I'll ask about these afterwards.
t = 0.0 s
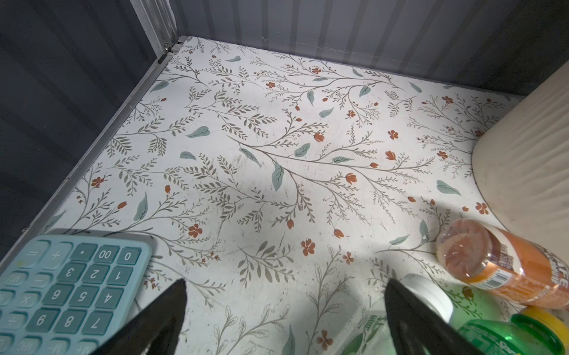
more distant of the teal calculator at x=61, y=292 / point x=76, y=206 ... point x=76, y=206
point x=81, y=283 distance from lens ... 0.179 metres
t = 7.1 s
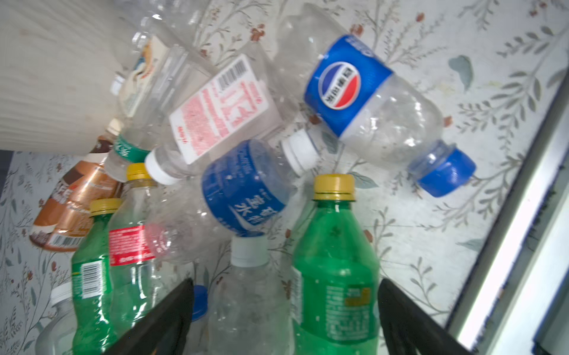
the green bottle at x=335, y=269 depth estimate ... 0.120 metres
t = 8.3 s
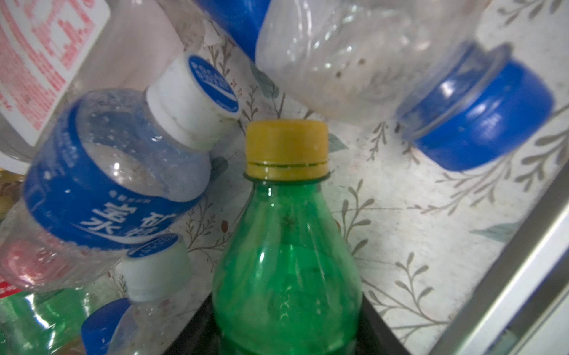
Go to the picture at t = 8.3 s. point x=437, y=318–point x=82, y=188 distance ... 0.166 metres
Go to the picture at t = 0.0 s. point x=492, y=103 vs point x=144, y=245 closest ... point x=144, y=245
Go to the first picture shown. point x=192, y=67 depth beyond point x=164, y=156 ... 0.085 metres
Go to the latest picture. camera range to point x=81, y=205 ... 0.074 metres
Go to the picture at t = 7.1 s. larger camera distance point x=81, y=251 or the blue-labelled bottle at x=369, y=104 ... point x=81, y=251
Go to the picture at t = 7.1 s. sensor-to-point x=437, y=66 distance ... 0.158 metres
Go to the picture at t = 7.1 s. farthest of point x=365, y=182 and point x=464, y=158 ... point x=365, y=182
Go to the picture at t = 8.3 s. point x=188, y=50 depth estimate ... 0.115 metres
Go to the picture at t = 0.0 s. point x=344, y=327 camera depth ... 0.191 metres
